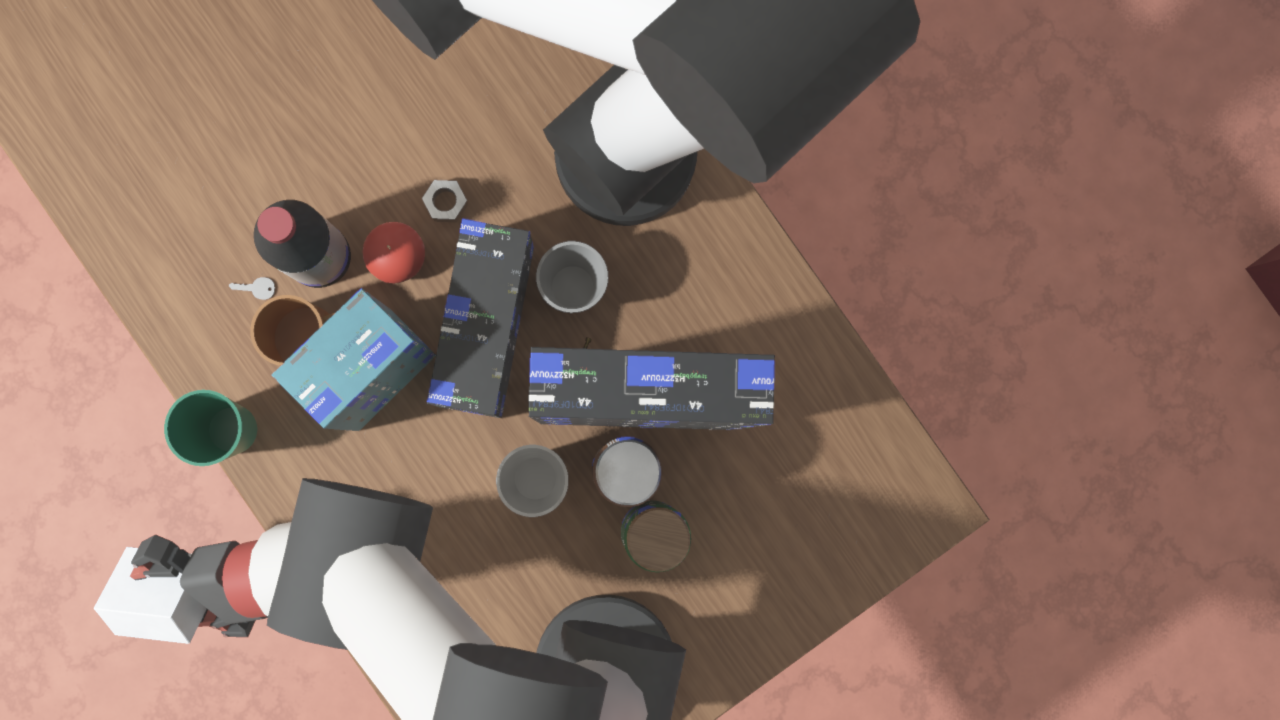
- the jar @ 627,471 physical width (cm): 6
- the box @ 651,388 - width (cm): 6
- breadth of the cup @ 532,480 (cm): 7
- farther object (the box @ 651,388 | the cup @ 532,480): cup
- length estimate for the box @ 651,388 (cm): 19
